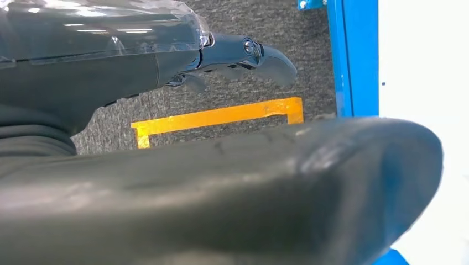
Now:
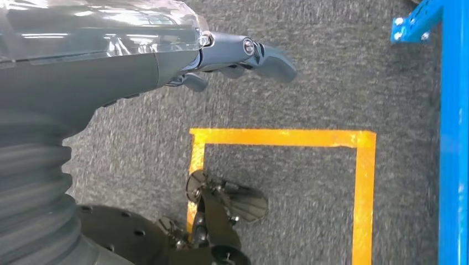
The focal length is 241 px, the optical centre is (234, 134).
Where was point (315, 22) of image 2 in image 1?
out of view
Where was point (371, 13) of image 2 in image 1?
out of view
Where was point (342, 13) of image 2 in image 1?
out of view
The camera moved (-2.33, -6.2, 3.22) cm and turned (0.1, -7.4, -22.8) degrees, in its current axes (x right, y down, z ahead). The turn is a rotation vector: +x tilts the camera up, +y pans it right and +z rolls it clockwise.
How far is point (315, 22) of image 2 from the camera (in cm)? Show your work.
Same point in image 1: out of view, so can't triangulate
Depth ≈ 34.2 cm
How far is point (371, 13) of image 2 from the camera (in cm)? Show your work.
Same point in image 1: out of view, so can't triangulate
Depth ≈ 32.3 cm
